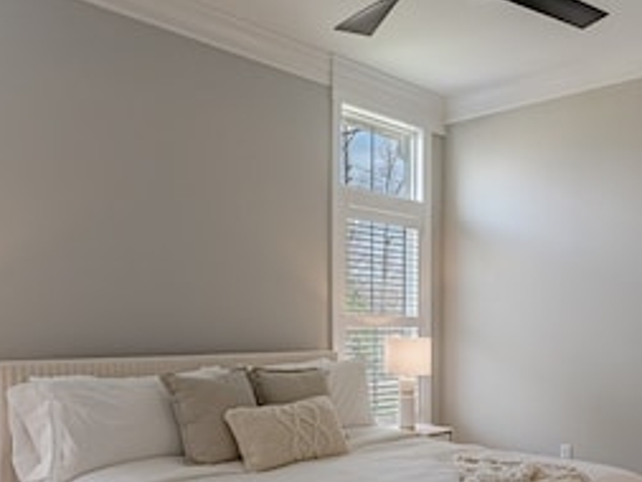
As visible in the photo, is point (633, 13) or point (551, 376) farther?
point (551, 376)

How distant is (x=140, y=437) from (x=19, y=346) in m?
0.83

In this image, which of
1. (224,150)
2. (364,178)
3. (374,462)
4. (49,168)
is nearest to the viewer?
(374,462)

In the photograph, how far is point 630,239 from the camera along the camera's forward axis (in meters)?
4.56

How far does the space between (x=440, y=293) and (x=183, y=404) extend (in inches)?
117

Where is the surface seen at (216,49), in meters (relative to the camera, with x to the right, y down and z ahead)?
(-0.60, -1.13, 4.52)

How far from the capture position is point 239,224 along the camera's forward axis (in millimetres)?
4520

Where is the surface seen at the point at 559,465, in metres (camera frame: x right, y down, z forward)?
(1.03, 0.96, 2.78)

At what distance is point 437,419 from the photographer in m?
5.59

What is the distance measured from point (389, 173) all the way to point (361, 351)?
1442 mm

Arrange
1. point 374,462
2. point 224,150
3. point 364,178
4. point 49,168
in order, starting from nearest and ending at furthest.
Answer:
1. point 374,462
2. point 49,168
3. point 224,150
4. point 364,178

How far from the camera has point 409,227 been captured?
5574 mm

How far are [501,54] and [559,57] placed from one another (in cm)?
41

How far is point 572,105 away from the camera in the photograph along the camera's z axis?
5017 millimetres

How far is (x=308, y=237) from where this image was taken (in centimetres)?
486

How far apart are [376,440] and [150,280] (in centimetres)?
157

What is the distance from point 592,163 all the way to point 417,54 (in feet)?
4.71

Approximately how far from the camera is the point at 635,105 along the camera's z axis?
4644 mm

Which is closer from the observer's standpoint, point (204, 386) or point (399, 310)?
point (204, 386)

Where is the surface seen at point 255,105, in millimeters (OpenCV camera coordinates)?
(-388, -836, 4679)

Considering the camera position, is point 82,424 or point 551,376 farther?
point 551,376

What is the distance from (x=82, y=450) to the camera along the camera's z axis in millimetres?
3007

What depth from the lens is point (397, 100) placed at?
551cm
